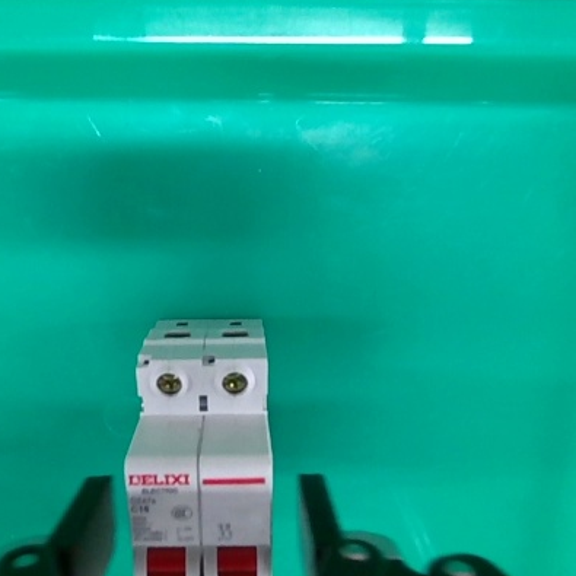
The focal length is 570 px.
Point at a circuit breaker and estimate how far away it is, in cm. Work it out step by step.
Position in the image: (201, 506)
Edges: (126, 474), (273, 474)
Size in the image = 273 - 126 = 147 px
Actual size: about 3.5 cm
Distance from the camera = focal length * actual size / size in the image = 570 * 3.5 / 147 = 13.6 cm
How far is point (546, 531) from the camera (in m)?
0.214
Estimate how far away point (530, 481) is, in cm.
20.9
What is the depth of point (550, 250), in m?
0.186
